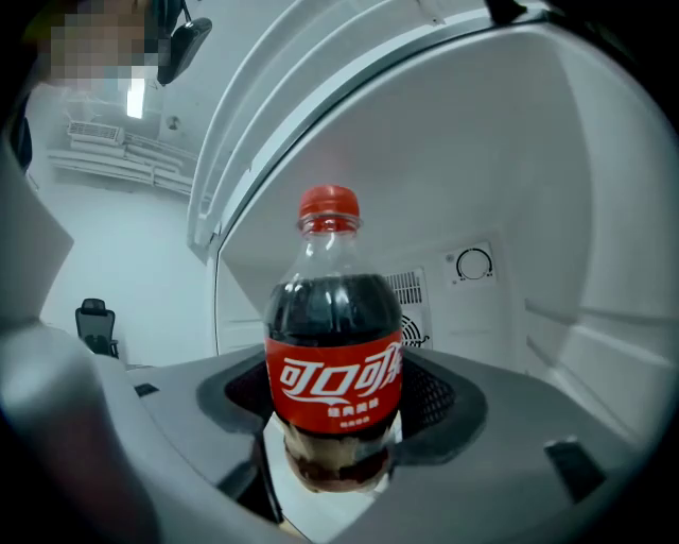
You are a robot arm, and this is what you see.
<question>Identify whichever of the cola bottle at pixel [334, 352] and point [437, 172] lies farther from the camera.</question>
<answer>point [437, 172]</answer>
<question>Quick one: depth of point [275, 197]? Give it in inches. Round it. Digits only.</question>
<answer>4</answer>
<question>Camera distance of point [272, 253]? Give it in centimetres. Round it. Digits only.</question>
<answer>22</answer>
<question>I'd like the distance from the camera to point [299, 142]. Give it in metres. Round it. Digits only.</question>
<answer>0.07</answer>
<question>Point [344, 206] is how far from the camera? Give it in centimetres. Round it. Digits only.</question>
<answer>7</answer>
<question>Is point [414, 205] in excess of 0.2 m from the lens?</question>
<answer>no</answer>
